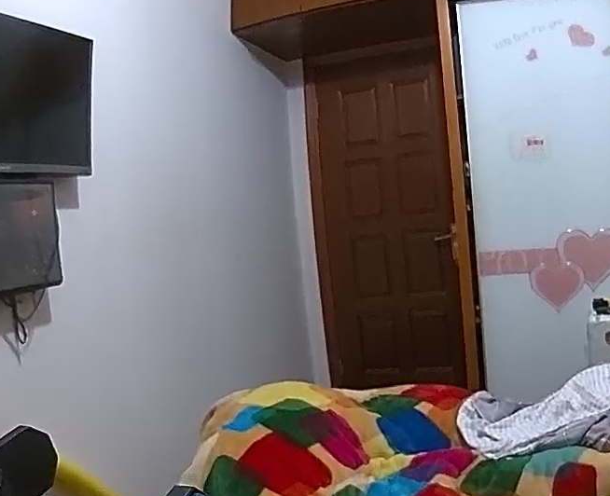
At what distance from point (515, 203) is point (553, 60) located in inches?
24.80

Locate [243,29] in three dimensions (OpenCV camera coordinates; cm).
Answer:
(-34.0, -106.0, 268.1)

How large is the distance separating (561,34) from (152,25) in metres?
1.623

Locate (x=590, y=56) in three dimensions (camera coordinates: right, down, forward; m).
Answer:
(1.100, -0.821, 2.053)

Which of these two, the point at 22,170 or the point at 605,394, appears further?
the point at 22,170

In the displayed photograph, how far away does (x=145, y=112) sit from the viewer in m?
2.070

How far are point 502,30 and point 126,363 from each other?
192.6cm

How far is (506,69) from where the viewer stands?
220.7 cm

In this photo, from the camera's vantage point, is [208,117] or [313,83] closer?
[208,117]

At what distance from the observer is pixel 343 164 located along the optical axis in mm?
3135

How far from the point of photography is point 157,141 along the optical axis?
2131 millimetres

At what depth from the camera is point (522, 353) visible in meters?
2.204

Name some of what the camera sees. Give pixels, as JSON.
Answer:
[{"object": "colourful patchwork quilt", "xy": [425, 471]}]

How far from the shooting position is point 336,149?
315.0 centimetres

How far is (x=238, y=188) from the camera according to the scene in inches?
105.67

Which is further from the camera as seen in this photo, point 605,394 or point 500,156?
point 500,156

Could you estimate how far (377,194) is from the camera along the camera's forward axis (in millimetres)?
3060

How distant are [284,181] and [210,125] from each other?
73.5 centimetres
